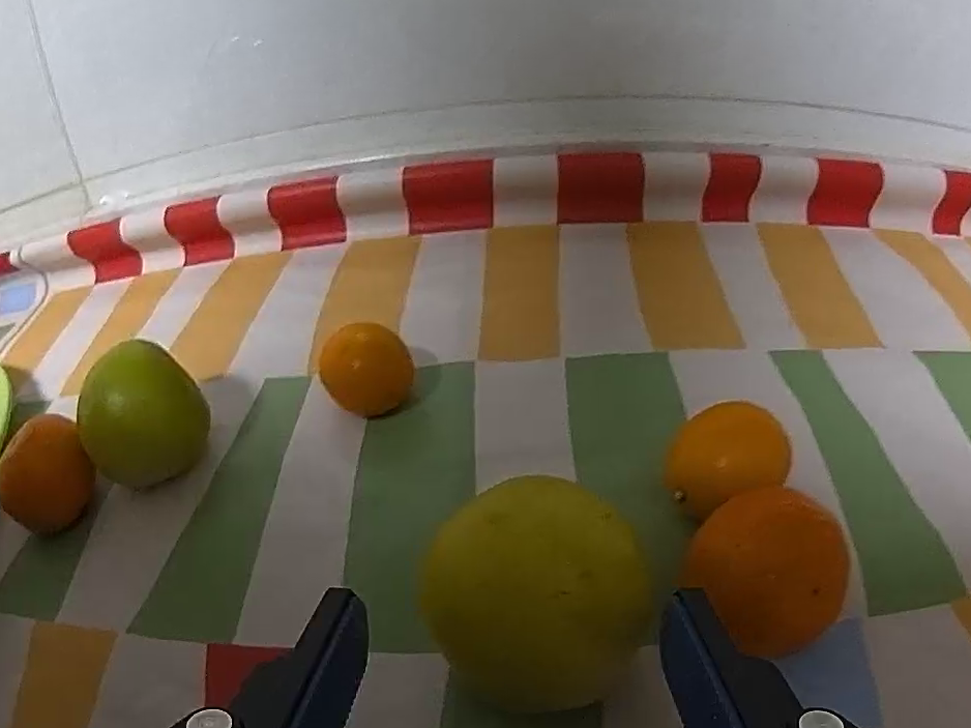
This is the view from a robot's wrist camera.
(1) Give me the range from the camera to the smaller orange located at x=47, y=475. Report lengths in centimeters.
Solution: Approx. 17.2 cm
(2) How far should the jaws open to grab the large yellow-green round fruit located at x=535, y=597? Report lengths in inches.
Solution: Approx. 1.8 in
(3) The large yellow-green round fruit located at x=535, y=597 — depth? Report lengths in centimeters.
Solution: Approx. 11.8 cm
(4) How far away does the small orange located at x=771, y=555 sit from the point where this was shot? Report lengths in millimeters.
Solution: Approx. 129 mm
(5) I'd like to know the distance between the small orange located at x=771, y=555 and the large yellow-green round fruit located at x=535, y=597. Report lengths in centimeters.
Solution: Approx. 5.3 cm
